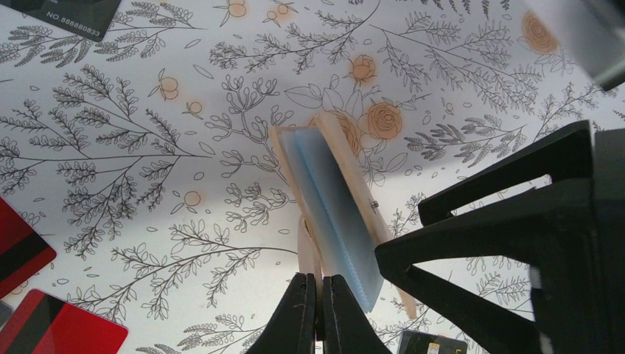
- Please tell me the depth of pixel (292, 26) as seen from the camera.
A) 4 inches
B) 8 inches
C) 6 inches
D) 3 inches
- B) 8 inches
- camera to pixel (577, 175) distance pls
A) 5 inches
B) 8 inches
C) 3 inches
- A) 5 inches
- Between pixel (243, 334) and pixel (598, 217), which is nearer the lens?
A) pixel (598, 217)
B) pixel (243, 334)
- A) pixel (598, 217)
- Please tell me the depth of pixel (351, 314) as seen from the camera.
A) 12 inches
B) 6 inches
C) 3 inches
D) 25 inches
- C) 3 inches
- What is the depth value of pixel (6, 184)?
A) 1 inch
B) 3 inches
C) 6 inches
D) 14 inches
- C) 6 inches
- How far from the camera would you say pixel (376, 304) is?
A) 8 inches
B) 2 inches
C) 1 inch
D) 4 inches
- A) 8 inches
